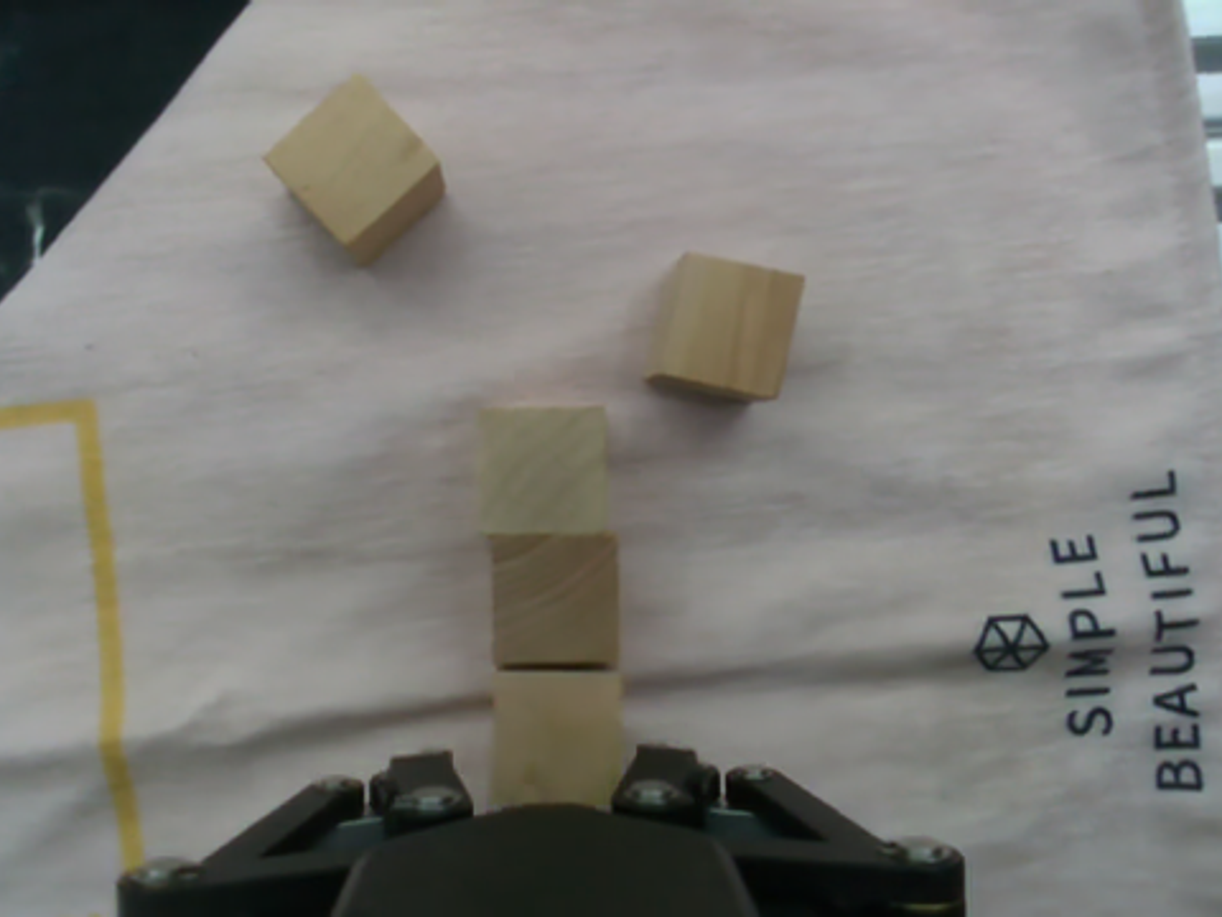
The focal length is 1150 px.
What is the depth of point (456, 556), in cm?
29.4
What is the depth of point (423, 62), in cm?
29.7
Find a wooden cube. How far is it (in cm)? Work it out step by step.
Pixel: (558, 709)
Edges: (495, 739), (622, 739)
Size in pixels = 622 - 495 = 127 px
True size ~ 3.0 cm
Distance = focal length * true size / size in pixels = 1150 * 3.0 / 127 = 27.2 cm
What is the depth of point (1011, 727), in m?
0.297
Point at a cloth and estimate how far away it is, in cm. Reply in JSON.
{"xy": [938, 154], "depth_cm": 30.0}
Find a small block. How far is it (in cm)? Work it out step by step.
Pixel: (551, 569)
Edges: (553, 536), (553, 663)
Size in pixels = 663 - 536 = 127 px
True size ~ 3.0 cm
Distance = focal length * true size / size in pixels = 1150 * 3.0 / 127 = 27.2 cm
